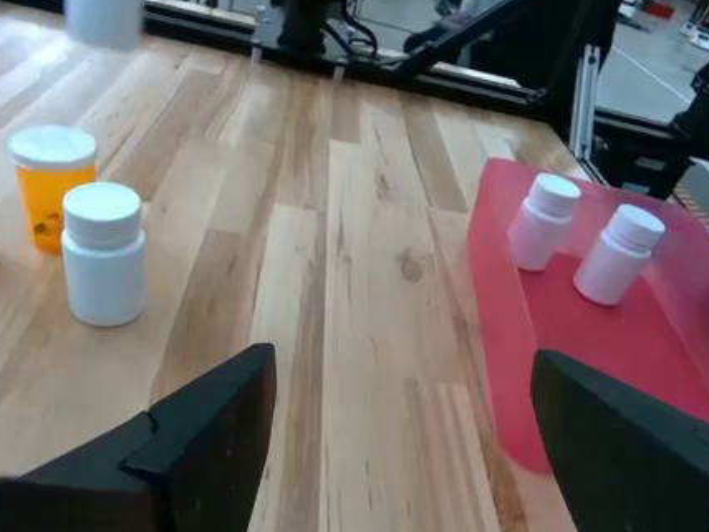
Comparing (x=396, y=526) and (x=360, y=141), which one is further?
(x=360, y=141)

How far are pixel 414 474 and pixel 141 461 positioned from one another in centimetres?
22.8

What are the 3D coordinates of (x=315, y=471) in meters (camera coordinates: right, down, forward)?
(-0.019, 0.099, 0.255)

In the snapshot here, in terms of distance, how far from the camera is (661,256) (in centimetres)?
45.8

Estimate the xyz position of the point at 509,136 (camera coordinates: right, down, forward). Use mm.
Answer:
(198, -165, 686)

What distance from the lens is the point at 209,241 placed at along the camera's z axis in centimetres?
38.0

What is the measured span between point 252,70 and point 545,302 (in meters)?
0.459

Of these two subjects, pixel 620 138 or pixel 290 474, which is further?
pixel 620 138

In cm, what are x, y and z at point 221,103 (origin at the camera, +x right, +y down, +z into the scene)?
(-13.9, -17.0, 56.9)

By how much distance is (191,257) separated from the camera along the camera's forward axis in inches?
14.20

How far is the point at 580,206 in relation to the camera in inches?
17.82

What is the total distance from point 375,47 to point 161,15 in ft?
0.929

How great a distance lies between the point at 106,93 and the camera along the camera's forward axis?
0.526 meters

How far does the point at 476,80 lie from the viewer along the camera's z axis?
0.778 metres

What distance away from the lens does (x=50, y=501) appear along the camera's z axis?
1.58 inches

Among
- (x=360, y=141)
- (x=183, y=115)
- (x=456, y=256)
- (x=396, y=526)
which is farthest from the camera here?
(x=360, y=141)

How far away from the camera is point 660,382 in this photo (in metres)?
0.366

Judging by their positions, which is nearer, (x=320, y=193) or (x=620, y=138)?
(x=320, y=193)

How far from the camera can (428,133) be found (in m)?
0.632

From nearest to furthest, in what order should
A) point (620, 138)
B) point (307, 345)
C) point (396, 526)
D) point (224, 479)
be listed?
1. point (224, 479)
2. point (396, 526)
3. point (307, 345)
4. point (620, 138)

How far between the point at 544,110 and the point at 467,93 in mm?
115

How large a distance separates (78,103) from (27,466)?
375 millimetres

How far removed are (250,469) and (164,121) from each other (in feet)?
1.567
